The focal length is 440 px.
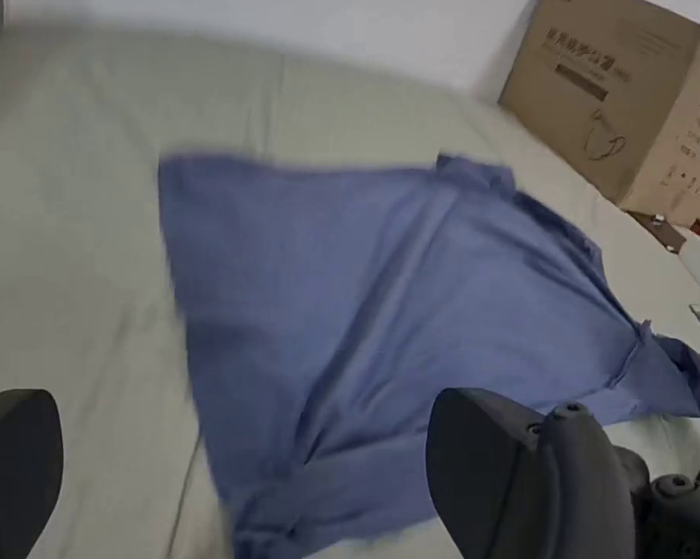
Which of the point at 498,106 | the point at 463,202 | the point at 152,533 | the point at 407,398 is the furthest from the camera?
the point at 498,106

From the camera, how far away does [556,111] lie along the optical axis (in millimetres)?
1168

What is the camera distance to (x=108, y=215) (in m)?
0.36

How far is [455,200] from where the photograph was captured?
636mm

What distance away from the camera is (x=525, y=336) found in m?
0.48

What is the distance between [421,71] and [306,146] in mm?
811

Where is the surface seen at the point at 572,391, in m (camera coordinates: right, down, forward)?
(0.243, 0.125, 0.440)

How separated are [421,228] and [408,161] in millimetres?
184

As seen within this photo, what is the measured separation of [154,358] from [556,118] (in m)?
1.27

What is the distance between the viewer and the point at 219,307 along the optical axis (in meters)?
0.34

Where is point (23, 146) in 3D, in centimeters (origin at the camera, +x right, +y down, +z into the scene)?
(-35.5, -13.9, 37.1)

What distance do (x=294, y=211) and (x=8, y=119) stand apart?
374 millimetres

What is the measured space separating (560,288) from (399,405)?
1.152 feet

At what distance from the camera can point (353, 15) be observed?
40.91 inches

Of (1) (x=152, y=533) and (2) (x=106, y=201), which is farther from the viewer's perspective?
(2) (x=106, y=201)

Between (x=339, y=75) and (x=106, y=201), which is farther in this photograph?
(x=339, y=75)

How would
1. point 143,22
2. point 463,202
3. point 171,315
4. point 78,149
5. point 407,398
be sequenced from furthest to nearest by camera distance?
1. point 143,22
2. point 463,202
3. point 78,149
4. point 407,398
5. point 171,315

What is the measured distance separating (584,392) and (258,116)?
0.57 m

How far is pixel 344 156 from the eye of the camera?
0.62 metres

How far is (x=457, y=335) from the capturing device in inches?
17.12

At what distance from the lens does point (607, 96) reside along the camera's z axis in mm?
1003

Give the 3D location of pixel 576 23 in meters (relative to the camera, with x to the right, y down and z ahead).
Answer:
(0.719, -0.699, 1.061)

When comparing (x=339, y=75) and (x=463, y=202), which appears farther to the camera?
(x=339, y=75)
